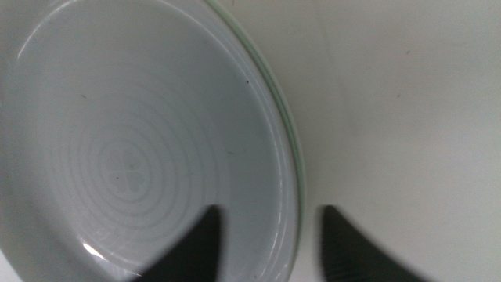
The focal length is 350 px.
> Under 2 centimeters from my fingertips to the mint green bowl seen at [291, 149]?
no
